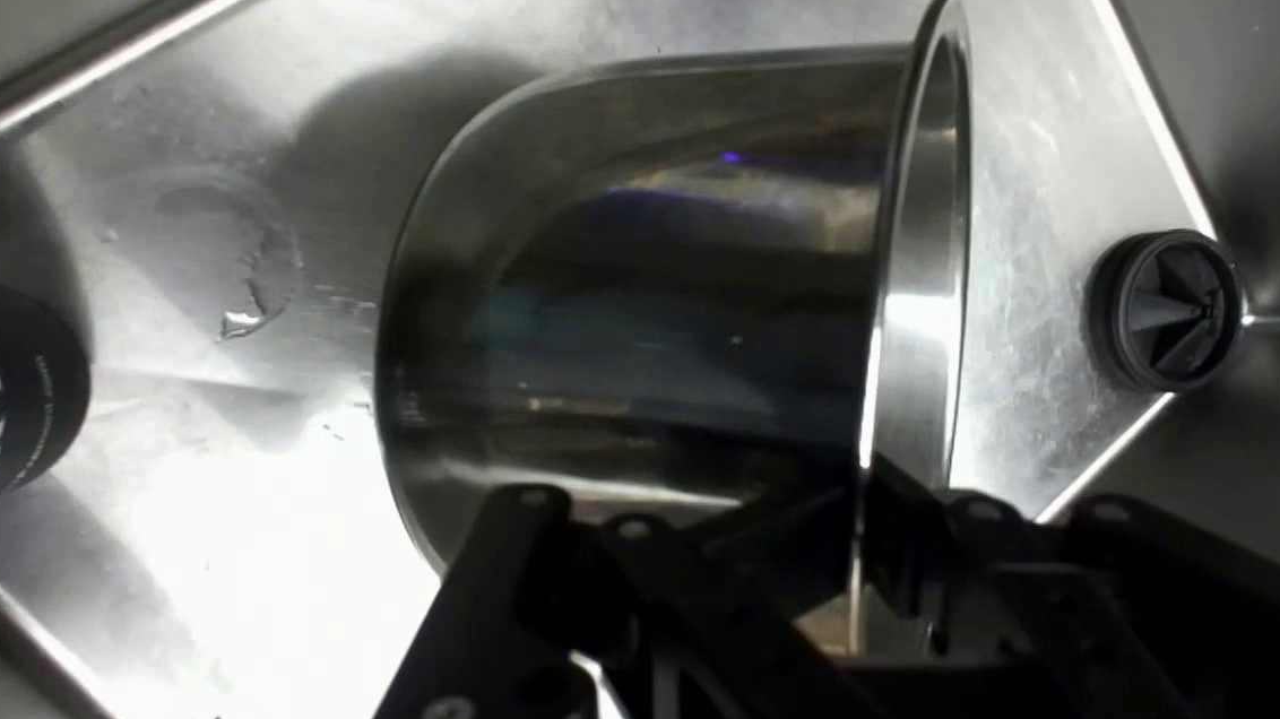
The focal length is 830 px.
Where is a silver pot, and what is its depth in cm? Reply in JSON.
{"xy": [655, 294], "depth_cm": 14.8}
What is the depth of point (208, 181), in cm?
28.4
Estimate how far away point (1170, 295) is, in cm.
42.1
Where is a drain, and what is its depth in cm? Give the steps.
Pixel: (1170, 311)
Opposite edges: (1154, 233), (1175, 393)
Span in pixels = √((1175 - 1154)² + (393 - 233)²) = 161 px
Actual span ≈ 8.2 cm
Depth = focal length × actual span / span in pixels = 830 × 8.2 / 161 = 42.3 cm
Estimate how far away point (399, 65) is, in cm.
30.2
